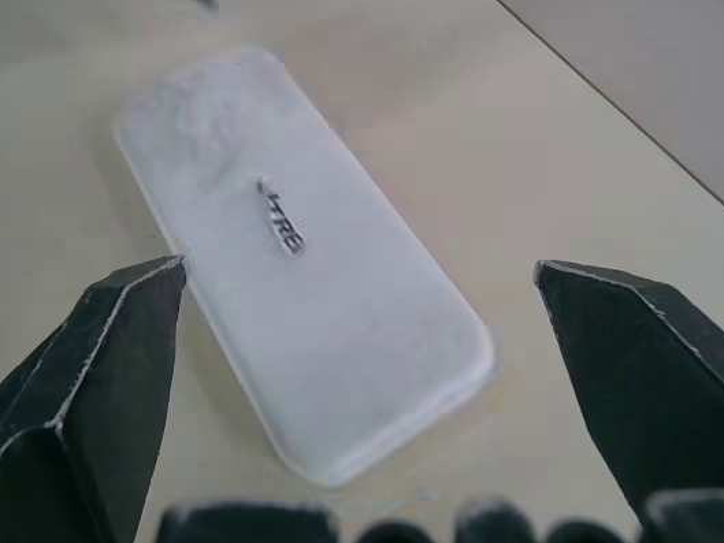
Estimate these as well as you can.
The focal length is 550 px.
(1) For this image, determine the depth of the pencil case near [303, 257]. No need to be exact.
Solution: 23 centimeters
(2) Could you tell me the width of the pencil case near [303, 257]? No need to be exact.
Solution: 10 centimeters
